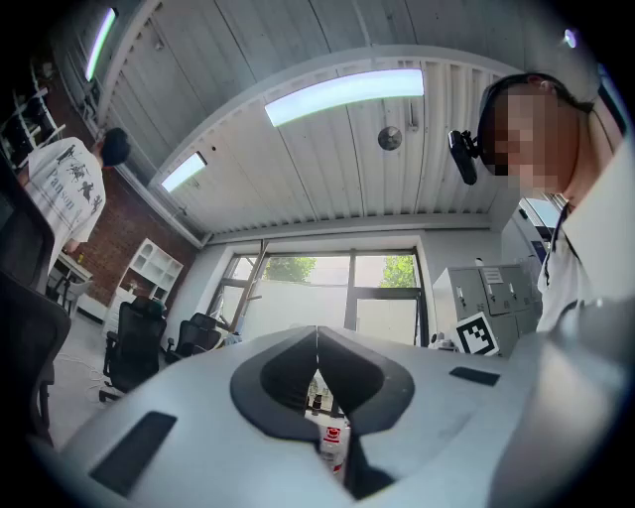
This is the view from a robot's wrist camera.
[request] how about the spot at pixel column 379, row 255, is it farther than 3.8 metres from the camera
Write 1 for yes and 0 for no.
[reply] 0
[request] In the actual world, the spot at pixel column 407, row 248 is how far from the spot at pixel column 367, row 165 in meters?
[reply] 1.38
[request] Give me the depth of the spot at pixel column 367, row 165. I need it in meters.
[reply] 1.52
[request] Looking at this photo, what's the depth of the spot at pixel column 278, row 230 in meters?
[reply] 2.59
